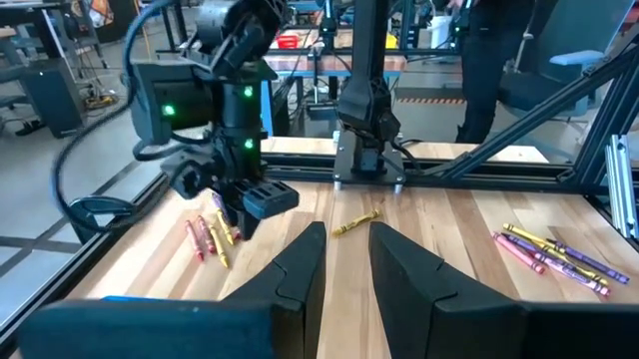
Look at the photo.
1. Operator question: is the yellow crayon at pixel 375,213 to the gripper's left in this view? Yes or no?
no
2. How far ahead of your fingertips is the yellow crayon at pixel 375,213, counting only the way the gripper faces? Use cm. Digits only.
36.5
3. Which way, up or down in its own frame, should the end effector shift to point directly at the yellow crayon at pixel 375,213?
down
